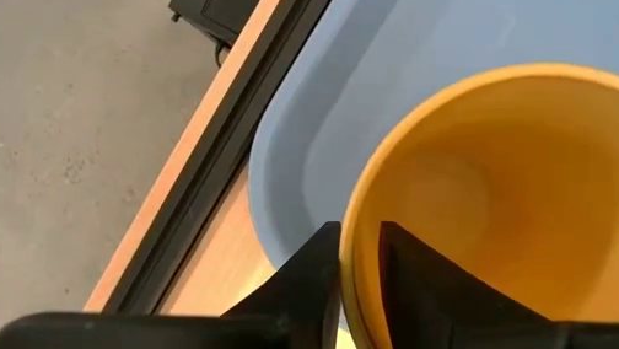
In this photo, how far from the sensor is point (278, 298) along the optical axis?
0.06 m

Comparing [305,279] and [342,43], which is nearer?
[305,279]

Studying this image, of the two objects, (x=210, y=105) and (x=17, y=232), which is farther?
(x=17, y=232)

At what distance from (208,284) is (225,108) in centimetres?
9.2

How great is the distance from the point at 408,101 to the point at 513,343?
0.15 metres

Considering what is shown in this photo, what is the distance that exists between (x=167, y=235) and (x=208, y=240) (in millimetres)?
20

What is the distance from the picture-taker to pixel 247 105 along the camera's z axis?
18.4cm

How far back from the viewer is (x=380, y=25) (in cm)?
18.5

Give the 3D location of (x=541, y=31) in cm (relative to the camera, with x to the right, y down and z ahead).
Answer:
(10.5, -6.5, 17.5)

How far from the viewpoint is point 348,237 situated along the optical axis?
0.08 metres

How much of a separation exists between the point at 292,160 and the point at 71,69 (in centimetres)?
102.6

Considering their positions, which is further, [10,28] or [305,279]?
[10,28]

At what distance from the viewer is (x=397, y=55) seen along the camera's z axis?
7.32 inches

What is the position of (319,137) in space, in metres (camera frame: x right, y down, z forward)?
(0.005, -0.018, 0.192)

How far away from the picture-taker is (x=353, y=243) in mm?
84

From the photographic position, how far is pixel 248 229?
0.663 feet

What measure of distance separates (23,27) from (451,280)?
1276 millimetres

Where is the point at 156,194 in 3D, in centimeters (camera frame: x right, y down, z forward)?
(-7.6, 1.0, 19.9)

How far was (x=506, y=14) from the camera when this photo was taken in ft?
0.58

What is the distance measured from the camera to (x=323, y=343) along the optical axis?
0.06m

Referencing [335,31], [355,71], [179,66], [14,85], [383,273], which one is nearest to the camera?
[383,273]

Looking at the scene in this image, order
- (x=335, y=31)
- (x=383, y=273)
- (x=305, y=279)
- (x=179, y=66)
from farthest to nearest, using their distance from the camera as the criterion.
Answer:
(x=179, y=66)
(x=335, y=31)
(x=383, y=273)
(x=305, y=279)

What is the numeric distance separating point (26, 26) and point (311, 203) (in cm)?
116.6
